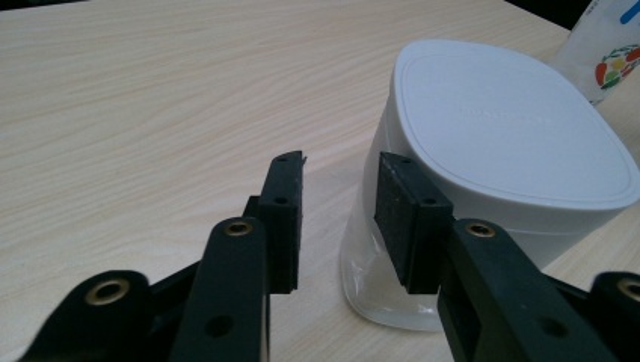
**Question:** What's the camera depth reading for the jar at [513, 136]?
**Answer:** 4.3 in

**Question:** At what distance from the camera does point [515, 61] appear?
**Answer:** 5.5 in

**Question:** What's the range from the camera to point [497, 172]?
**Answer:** 3.8 in

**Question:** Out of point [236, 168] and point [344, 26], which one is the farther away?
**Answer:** point [344, 26]

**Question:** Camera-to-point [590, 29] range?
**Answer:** 9.8 in

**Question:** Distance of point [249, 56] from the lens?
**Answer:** 13.0 in

